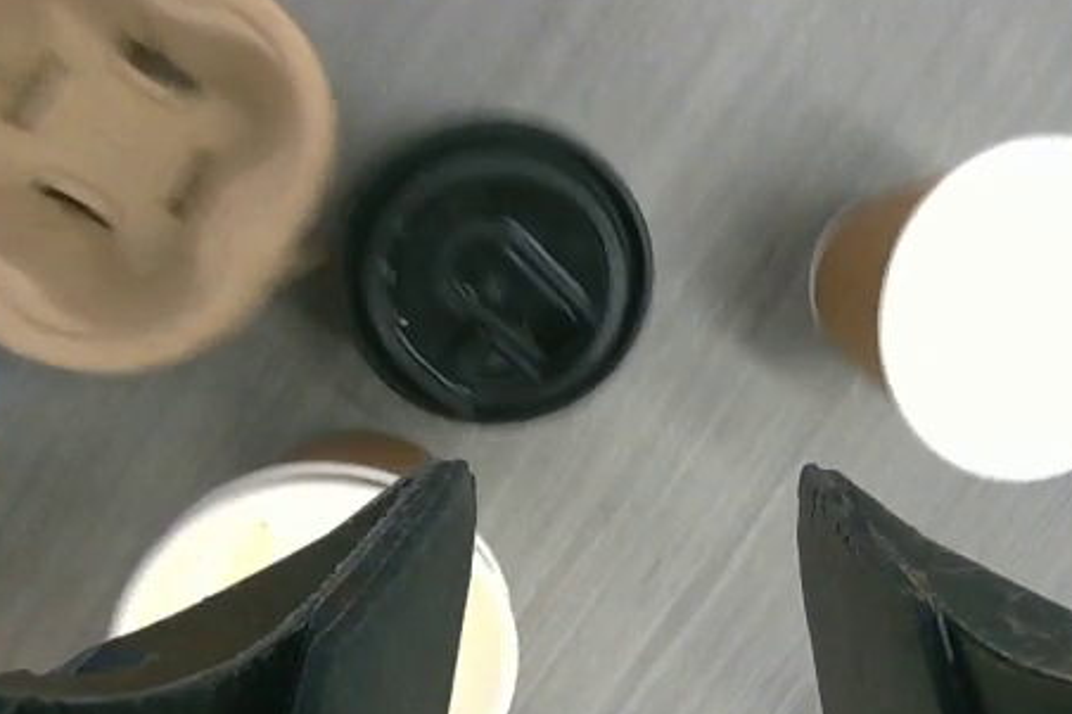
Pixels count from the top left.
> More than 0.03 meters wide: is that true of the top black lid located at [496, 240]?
Yes.
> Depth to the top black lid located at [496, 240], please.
About 25.6 centimeters.
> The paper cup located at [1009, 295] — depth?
24.2 centimeters or so.
